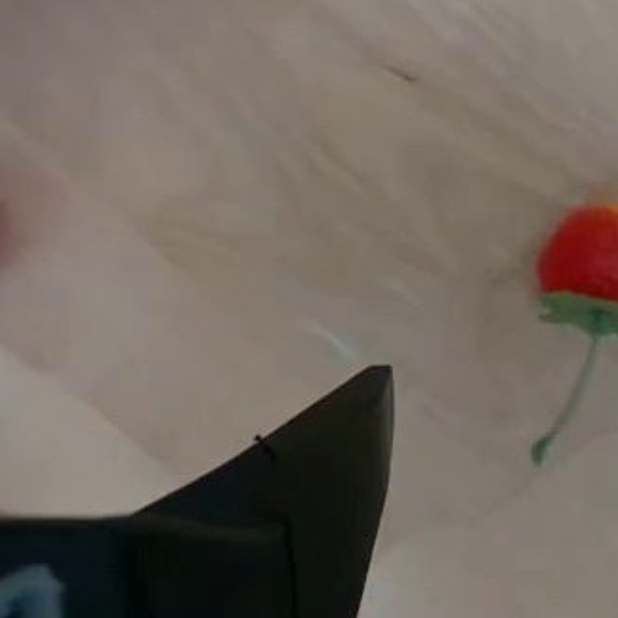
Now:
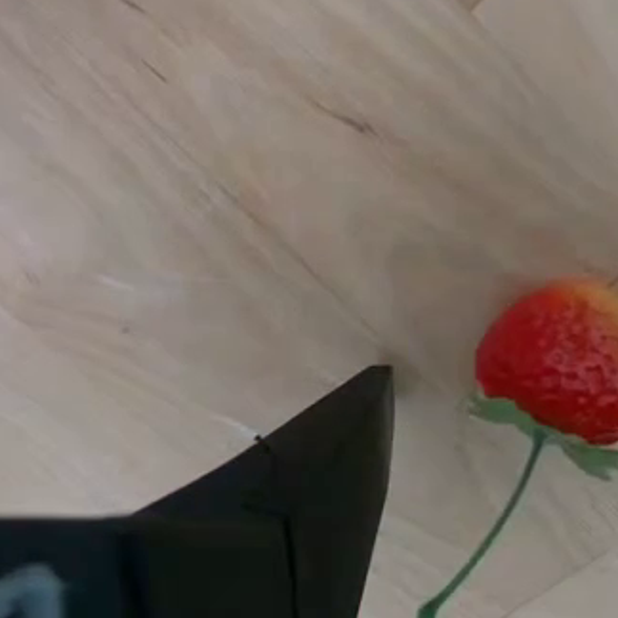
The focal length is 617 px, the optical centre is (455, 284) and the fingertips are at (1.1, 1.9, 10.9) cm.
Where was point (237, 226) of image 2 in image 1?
[314, 158]
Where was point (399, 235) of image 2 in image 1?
[438, 161]
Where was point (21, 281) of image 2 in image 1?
[148, 208]
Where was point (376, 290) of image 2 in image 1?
[419, 205]
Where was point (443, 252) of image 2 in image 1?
[471, 173]
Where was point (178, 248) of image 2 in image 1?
[270, 178]
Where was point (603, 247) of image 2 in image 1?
[594, 165]
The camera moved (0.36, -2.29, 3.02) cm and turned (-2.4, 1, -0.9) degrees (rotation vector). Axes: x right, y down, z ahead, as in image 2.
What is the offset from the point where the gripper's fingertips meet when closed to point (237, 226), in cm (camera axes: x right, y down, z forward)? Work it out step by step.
Match in image 1: (314, 158)
Lens distortion: small
Corrected for the turn = (314, 158) rotated by (2.4, -1, 0.9) degrees = (303, 128)
Parallax in y = 128 − 226 = -98 px
Pixels from centre = 128 − 284 = -156 px
Depth = (focal length × move down − pixels from centre × move ahead) ÷ parallax = (617 × (-2.29) − (-156) × 3.02) ÷ (-98) = (-1412.93 − (-471.12)) ÷ (-98) = -941.81 ÷ (-98) = 9.6 cm
Right of the camera = (x − centre x) × depth ÷ focal length = (237 − 455) × 9.6 ÷ 617 = -3.4 cm
Down from the camera = (y − centre y) × depth ÷ focal length = (226 − 284) × 9.6 ÷ 617 = -0.9 cm
Offset = (right, down, depth) − fingertips = (-3.4, -0.9, 9.6) − (1.1, 1.9, 10.9) = (-4.5, -2.8, -1.3) cm
Would the fingertips close on that exact spot? no
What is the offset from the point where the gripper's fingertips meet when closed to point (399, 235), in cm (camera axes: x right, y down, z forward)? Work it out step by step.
Match in image 1: (438, 161)
Lens distortion: small
Corrected for the turn = (438, 161) rotated by (2.4, -1, 0.9) degrees = (429, 133)
Parallax in y = 133 − 235 = -102 px
Pixels from centre = 133 − 284 = -151 px
Depth = (focal length × move down − pixels from centre × move ahead) ÷ parallax = (617 × (-2.29) − (-151) × 3.02) ÷ (-102) = (-1412.93 − (-456.02)) ÷ (-102) = -956.91 ÷ (-102) = 9.4 cm
Right of the camera = (x − centre x) × depth ÷ focal length = (399 − 455) × 9.4 ÷ 617 = -0.9 cm
Down from the camera = (y − centre y) × depth ÷ focal length = (235 − 284) × 9.4 ÷ 617 = -0.7 cm
Offset = (right, down, depth) − fingertips = (-0.9, -0.7, 9.4) − (1.1, 1.9, 10.9) = (-2.0, -2.6, -1.5) cm
Would the fingertips close on that exact spot? no
